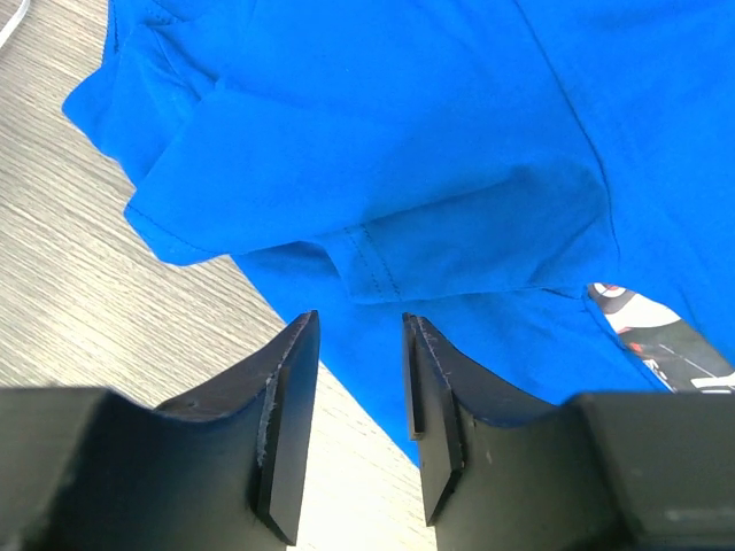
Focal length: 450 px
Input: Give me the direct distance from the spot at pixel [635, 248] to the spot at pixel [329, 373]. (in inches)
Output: 5.4 inches
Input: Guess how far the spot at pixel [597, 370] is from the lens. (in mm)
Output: 170 millimeters
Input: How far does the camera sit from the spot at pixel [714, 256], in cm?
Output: 14.6 centimeters
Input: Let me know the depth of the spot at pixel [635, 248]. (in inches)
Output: 5.9 inches
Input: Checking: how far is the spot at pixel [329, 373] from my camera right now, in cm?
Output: 21.5 centimeters
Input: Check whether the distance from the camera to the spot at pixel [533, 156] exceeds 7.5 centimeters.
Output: yes
